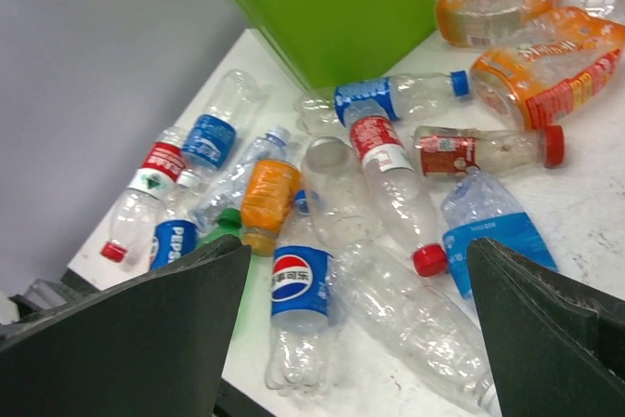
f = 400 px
From the camera's view, to catch the blue cap at (461,86) before it topples sideways into the orange bottle at (275,182), put the support on its right or left side?
Answer:
left
To put the blue cap at (461,86) at the image centre by sliding the object itself, should it move right or left?
Answer:
left
